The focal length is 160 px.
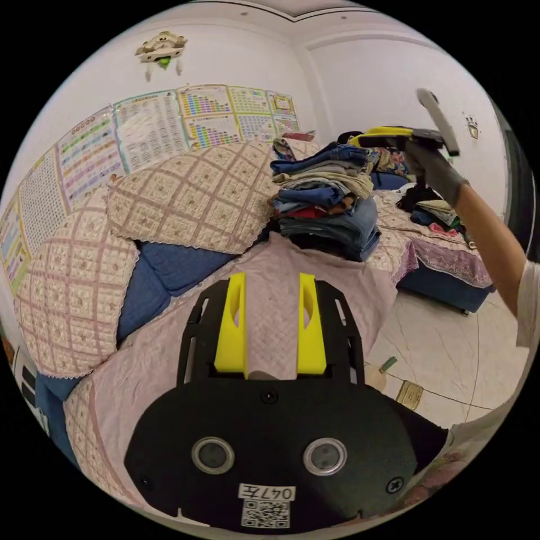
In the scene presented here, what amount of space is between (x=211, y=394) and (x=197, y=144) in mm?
1440

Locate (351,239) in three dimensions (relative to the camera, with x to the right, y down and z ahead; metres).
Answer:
(0.308, -0.135, 0.557)

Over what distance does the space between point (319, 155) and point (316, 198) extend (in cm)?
18.2

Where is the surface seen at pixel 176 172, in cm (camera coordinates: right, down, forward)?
(-46.7, -50.1, 60.1)

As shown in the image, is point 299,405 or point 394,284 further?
point 394,284

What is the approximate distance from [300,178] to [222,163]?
481mm

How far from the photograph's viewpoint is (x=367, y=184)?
0.50m

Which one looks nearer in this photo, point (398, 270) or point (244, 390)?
point (244, 390)

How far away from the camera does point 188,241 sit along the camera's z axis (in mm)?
656

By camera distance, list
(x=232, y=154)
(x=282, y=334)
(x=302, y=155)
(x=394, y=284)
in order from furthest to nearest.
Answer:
(x=302, y=155) > (x=232, y=154) > (x=394, y=284) > (x=282, y=334)

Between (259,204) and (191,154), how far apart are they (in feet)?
1.58

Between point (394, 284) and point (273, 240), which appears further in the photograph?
point (273, 240)

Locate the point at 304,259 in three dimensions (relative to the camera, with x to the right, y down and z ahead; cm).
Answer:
(15.4, -7.5, 73.3)

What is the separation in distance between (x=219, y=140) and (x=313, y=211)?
3.653 ft

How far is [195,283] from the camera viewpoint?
2.418ft

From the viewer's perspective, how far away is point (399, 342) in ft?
2.79

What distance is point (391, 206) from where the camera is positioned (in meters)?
1.09

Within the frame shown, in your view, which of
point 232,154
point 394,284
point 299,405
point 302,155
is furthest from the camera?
point 302,155

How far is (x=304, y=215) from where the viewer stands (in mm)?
623

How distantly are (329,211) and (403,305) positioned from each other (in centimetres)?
114.5

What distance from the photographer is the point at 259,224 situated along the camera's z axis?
84.8cm

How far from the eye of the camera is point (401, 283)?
3.555 feet

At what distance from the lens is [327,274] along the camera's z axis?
625 millimetres
